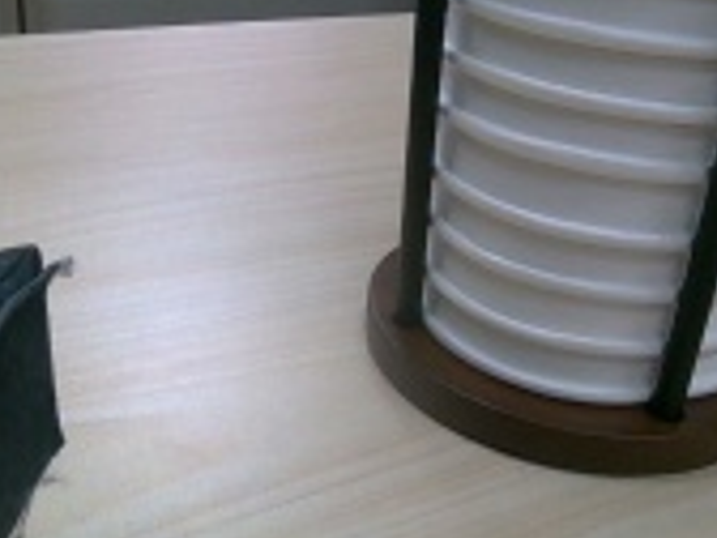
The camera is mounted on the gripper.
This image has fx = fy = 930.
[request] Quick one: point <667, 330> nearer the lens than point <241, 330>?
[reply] Yes.
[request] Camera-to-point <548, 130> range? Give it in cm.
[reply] 19 cm.
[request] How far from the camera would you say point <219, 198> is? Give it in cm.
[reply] 32 cm.
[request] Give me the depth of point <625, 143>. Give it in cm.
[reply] 18 cm.
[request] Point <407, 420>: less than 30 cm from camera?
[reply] Yes.
